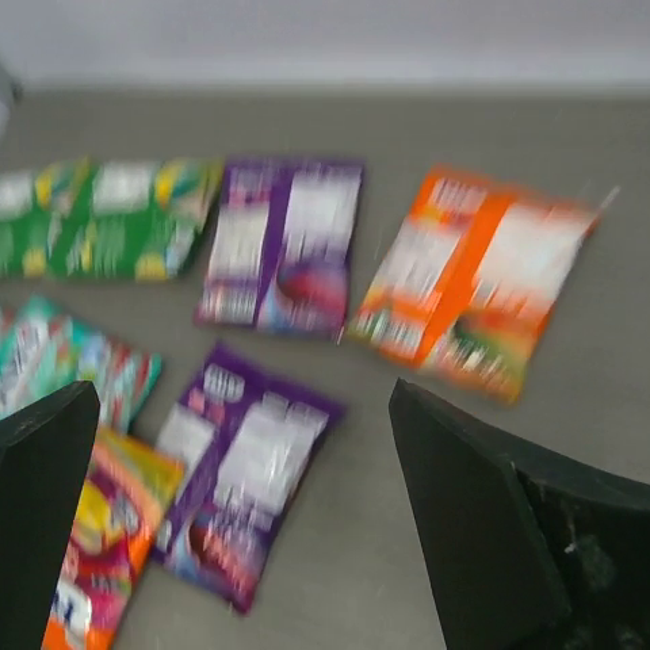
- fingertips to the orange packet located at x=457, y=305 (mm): 291
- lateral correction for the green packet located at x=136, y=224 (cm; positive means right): -11.0
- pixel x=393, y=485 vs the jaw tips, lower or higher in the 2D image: lower
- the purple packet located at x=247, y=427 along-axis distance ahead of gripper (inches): 4.8
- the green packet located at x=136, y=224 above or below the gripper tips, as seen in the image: above
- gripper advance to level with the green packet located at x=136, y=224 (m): 0.334
